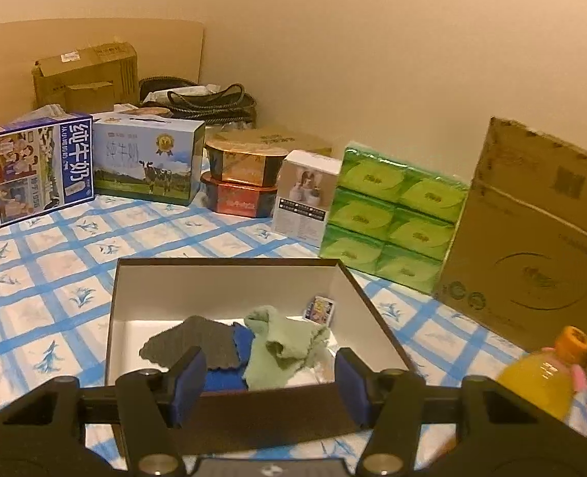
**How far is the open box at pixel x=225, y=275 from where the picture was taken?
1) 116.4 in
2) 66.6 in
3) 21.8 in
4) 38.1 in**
3

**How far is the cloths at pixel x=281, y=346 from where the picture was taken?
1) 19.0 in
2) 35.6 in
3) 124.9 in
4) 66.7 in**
1

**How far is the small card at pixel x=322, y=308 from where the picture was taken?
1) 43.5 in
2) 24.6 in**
2

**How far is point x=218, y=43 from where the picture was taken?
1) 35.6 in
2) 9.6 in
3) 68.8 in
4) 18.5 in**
3

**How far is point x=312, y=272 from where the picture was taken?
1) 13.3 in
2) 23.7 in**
2

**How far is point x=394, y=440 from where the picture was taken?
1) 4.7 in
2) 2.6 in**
2

